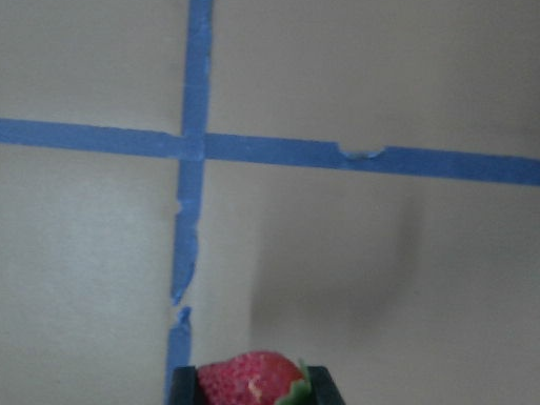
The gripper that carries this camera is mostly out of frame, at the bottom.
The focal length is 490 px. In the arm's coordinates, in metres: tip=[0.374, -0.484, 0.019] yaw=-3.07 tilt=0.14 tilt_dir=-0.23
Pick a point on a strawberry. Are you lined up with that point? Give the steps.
Strawberry: at (255, 393)
Going straight down, the gripper lands at: (250, 397)
Gap right in the image ~ 0.004 m
Gap up in the image ~ 0.015 m
Image right, in the arm's axes = (cos(yaw), sin(yaw)) = (cos(-3.07), sin(-3.07)) = (-0.997, -0.072)
Image up, in the arm's axes = (-sin(yaw), cos(yaw)) = (0.072, -0.997)
Move = gap right * image right + gap up * image up = 0.004 * (-0.997, -0.072) + 0.015 * (0.072, -0.997) = (-0.003, -0.015) m
New position = tip + move = (0.374, -0.484) + (-0.003, -0.015) = (0.371, -0.499) m
Length of the move = sqrt((-0.003)**2 + (-0.015)**2) = 0.015 m
Lined up (within 0.02 m)? 0.015 < 0.02, so yes
